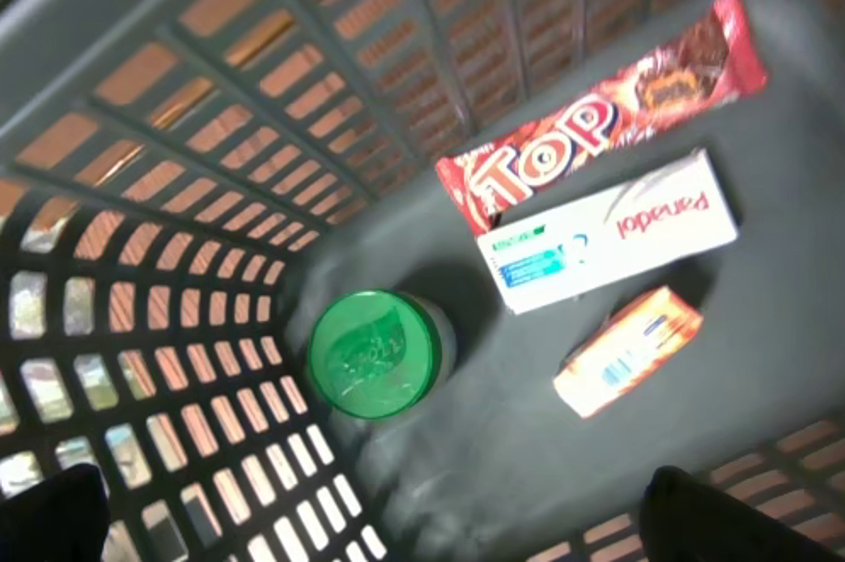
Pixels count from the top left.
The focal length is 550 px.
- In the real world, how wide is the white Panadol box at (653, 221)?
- approximately 4.8 cm
